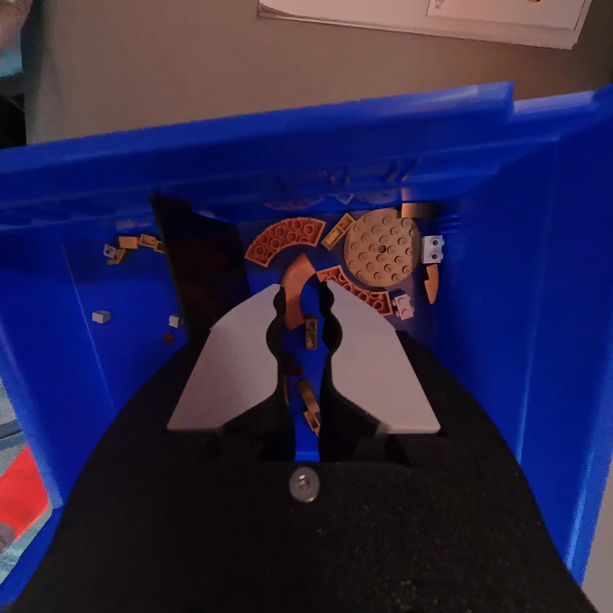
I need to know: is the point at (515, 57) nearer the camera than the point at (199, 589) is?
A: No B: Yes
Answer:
A
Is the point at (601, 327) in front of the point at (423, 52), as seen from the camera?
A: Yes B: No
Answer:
A
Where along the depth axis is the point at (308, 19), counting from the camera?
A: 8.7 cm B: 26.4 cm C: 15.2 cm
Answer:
C
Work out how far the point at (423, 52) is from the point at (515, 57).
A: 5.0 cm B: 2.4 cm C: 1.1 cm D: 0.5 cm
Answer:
A
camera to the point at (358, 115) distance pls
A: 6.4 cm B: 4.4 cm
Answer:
A
